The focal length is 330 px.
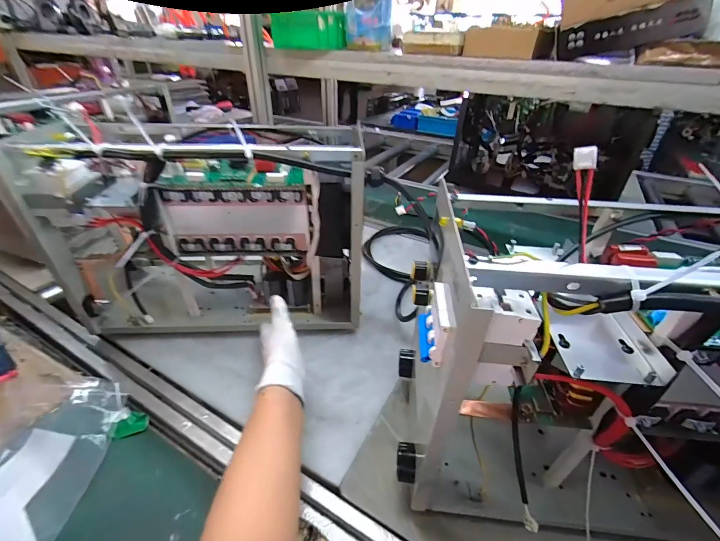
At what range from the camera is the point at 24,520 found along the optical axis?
332 millimetres

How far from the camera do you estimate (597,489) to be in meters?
0.38

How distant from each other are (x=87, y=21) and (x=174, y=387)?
183.9cm

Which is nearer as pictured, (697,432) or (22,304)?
(697,432)

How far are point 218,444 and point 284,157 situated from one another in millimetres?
376

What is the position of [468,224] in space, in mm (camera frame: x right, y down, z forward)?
(96, -41, 294)

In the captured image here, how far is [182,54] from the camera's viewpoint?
116.5 cm

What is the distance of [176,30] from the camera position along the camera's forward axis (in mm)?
1216

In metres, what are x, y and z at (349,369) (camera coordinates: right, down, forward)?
(-0.017, 0.158, 0.533)

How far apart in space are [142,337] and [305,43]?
74.2 centimetres

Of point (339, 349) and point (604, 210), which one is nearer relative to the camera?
point (604, 210)

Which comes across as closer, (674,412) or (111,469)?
(674,412)

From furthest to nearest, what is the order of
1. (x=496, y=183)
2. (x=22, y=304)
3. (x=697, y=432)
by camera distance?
(x=496, y=183) > (x=22, y=304) > (x=697, y=432)

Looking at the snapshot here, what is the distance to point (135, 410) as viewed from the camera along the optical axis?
436 millimetres

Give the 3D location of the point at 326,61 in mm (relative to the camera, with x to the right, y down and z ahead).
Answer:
(-80, -505, 807)

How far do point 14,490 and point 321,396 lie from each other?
33.9 centimetres

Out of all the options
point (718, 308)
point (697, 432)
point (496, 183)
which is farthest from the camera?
point (496, 183)

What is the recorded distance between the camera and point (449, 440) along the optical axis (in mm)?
408

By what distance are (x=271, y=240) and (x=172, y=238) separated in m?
0.15

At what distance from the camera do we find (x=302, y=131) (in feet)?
1.78

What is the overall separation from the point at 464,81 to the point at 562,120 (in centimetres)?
49.6

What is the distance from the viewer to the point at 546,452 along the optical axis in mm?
404

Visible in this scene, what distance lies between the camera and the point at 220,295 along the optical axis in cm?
64.1
